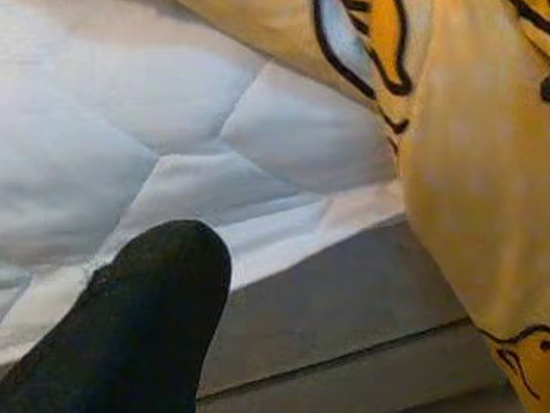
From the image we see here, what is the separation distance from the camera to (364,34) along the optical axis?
344 millimetres

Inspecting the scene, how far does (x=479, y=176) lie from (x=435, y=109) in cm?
4.6

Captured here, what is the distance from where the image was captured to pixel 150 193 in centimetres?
39.1

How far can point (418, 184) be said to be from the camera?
35.3 centimetres

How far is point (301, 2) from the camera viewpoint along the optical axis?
35.2cm

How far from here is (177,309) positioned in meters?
0.085

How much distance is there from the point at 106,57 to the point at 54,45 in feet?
0.116

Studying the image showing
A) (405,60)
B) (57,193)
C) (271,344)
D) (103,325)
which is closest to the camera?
(103,325)

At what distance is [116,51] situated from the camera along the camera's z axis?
15.39 inches

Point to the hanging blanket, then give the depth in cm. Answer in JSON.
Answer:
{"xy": [522, 192], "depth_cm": 34.6}

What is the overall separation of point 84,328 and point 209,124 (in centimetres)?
31.3

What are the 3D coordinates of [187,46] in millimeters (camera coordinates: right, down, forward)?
(-51, -93, 384)

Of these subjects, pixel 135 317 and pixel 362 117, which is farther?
pixel 362 117

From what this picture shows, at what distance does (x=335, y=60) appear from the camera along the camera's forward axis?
0.353 meters

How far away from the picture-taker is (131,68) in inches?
15.19

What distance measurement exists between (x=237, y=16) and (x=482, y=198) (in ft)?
0.560

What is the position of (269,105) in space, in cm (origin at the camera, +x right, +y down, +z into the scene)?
(-0.3, -5.8, 37.8)

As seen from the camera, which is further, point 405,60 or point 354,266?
point 354,266
